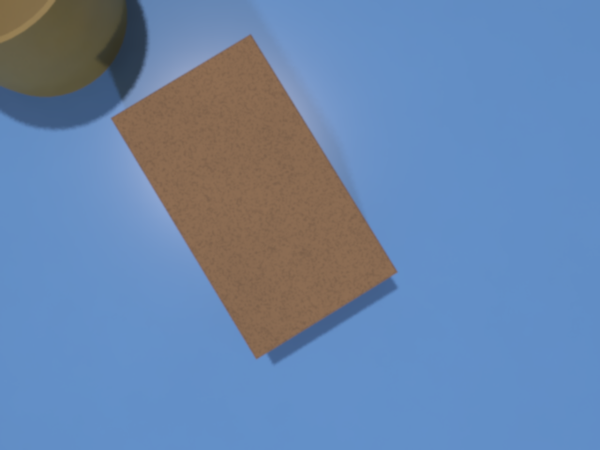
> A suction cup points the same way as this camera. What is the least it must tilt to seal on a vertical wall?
~87°
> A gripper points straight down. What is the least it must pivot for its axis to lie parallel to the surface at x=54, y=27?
~0°
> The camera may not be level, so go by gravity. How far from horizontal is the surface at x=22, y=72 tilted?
~89°
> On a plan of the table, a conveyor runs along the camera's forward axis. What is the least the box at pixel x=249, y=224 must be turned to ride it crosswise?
~59°
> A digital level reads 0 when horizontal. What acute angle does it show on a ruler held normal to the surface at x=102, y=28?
~2°
